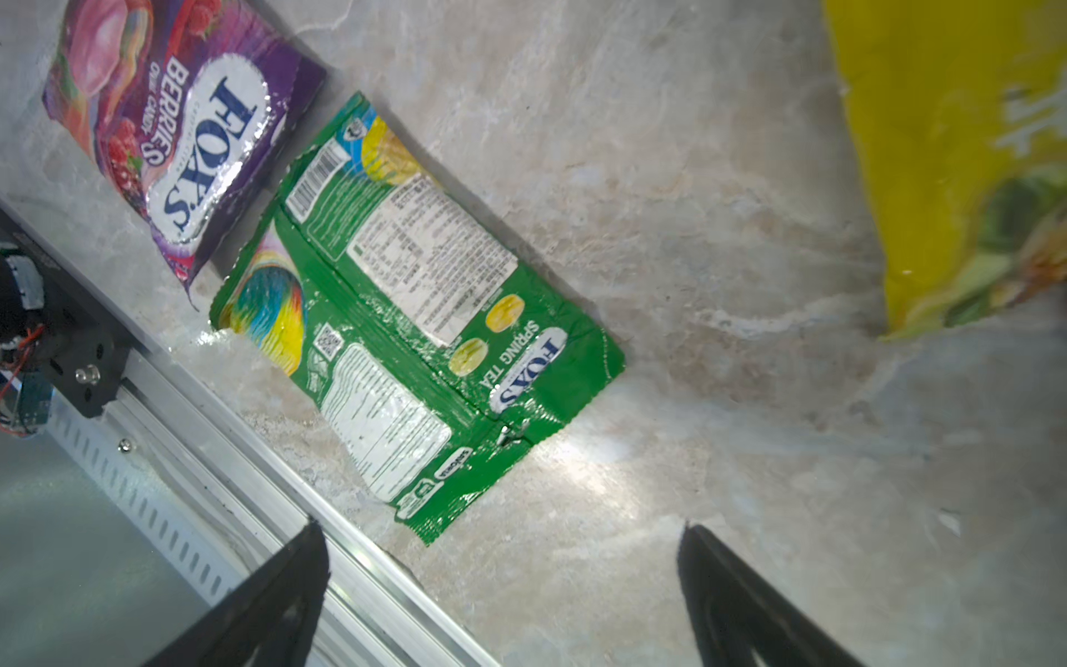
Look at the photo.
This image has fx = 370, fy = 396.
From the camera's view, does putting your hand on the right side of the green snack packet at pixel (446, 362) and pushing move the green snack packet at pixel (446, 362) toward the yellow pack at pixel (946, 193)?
no
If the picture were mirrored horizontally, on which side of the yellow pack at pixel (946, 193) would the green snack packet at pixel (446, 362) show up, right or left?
right
